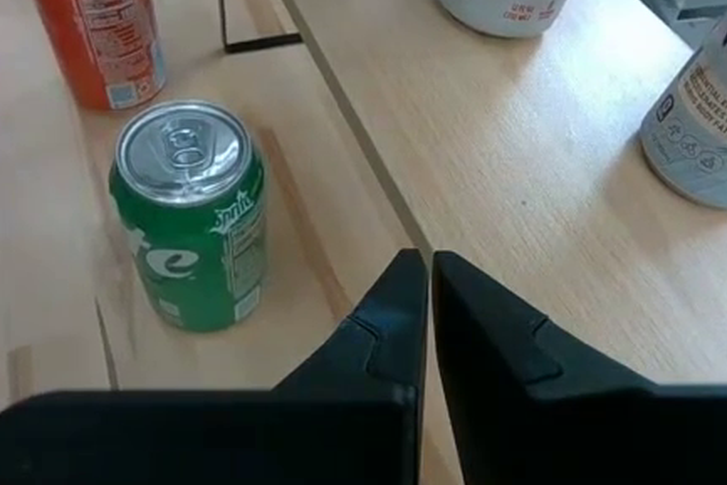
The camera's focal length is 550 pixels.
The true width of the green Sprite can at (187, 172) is 2.2in.
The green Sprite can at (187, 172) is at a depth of 8.4in.
